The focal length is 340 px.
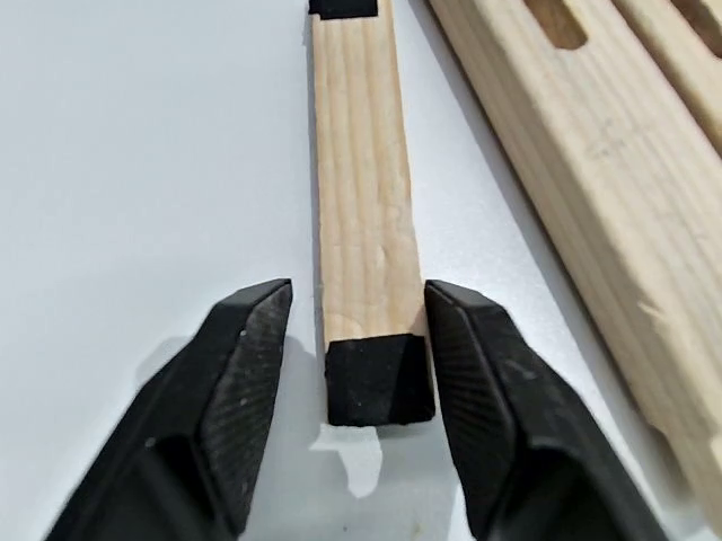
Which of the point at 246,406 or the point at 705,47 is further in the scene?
the point at 705,47

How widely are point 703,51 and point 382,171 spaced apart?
124mm

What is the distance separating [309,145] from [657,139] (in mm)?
112

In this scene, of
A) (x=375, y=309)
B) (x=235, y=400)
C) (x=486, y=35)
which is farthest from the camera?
(x=486, y=35)

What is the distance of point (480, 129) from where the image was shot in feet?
0.421

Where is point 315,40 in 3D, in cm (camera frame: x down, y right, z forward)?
(-8.1, -1.5, 11.7)

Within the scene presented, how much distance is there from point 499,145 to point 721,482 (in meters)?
0.113

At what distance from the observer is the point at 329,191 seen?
103 mm

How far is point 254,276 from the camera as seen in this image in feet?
0.372

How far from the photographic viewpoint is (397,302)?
0.303 feet

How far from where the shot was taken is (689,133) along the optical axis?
0.343 ft

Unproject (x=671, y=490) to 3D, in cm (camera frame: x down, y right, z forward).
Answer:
(5.8, 8.5, 9.2)

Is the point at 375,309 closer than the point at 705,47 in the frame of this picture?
Yes

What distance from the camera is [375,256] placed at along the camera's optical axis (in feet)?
0.315

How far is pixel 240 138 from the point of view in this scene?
127 millimetres

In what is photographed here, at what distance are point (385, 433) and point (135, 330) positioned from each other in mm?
83

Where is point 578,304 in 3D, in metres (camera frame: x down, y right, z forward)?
(0.008, 0.071, 0.110)

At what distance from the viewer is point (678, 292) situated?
0.290ft

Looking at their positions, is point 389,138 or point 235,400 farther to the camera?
point 389,138

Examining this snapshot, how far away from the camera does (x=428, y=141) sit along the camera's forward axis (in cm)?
12.8

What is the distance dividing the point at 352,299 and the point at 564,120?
0.085 metres

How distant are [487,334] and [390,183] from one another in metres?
0.056

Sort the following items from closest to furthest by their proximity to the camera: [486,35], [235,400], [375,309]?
[235,400]
[375,309]
[486,35]
